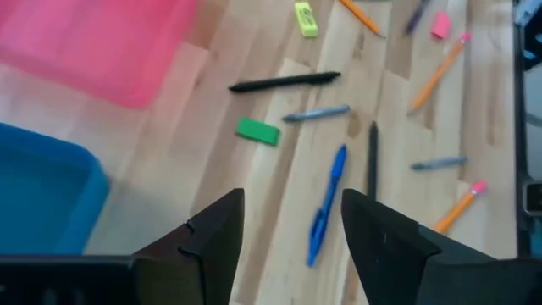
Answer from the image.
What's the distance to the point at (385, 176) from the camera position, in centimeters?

approximately 33.3 cm

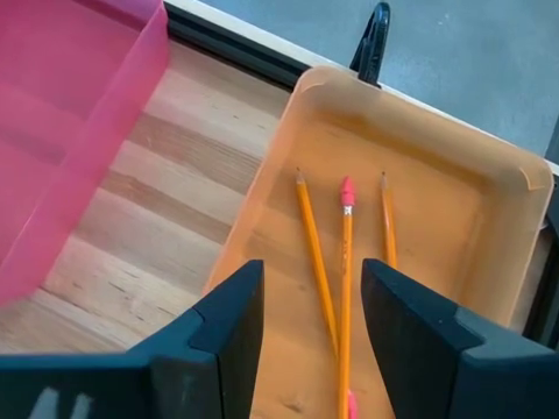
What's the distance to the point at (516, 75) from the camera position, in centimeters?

approximately 105.9 cm

